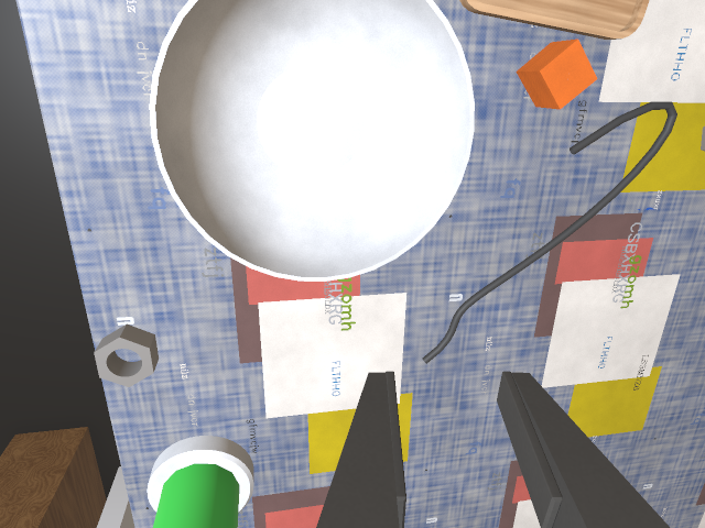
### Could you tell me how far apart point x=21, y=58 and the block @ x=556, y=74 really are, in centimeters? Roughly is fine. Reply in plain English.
approx 119 centimeters

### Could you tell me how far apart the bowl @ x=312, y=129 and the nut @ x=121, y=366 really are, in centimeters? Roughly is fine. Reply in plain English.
approx 23 centimeters

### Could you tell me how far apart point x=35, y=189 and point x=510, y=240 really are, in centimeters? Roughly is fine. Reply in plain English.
approx 120 centimeters

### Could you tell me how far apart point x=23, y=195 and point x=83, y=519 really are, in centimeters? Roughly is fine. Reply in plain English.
approx 93 centimeters

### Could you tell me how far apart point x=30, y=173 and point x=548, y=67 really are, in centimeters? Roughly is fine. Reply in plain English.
approx 123 centimeters

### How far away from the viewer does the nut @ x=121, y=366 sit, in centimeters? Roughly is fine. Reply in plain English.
Roughly 36 centimeters from the viewpoint.

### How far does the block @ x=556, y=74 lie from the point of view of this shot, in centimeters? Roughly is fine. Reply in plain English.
31 centimeters from the camera.

